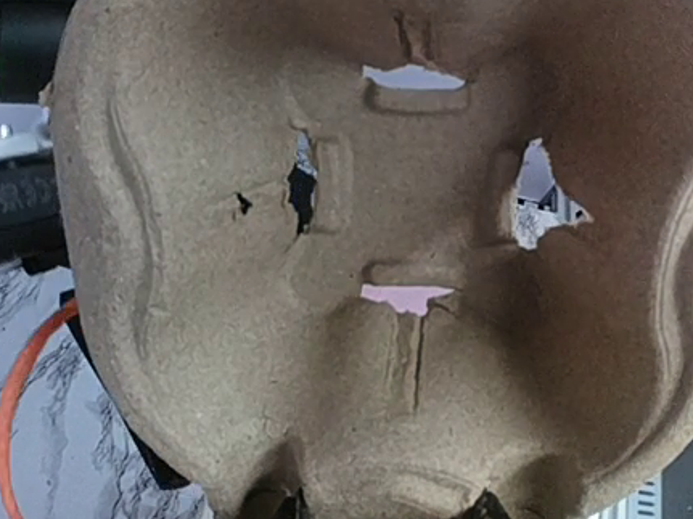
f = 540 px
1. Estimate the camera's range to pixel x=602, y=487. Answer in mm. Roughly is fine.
About 78 millimetres.
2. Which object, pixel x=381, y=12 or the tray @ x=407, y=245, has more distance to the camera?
The tray @ x=407, y=245 is the more distant one.
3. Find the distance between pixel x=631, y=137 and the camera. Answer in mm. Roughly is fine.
Looks like 73 millimetres.
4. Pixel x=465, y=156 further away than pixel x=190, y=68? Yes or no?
yes
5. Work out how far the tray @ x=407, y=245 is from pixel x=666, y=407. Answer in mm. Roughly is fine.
I get 59 millimetres.
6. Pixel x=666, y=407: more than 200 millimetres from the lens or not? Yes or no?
no
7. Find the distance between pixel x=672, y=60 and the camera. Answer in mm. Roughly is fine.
59 millimetres.
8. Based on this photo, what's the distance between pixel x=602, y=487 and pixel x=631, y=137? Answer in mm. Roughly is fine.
I'd say 57 millimetres.
